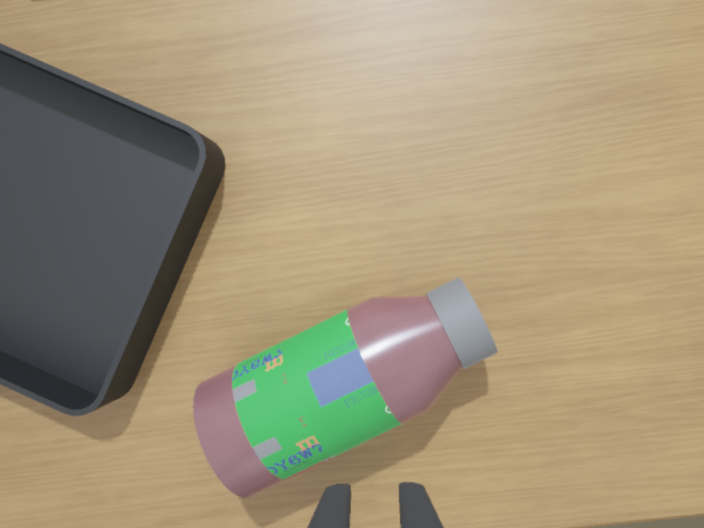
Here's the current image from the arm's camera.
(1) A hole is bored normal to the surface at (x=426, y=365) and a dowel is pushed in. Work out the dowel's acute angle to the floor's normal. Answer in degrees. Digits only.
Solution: 29
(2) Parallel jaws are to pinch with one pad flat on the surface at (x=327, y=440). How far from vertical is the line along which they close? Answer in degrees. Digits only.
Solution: 34
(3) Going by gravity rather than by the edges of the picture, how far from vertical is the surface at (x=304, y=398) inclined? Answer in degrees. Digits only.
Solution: 80
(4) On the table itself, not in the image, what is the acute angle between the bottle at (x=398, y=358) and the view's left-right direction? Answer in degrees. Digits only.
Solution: 26
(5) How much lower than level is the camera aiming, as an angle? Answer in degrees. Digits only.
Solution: 85
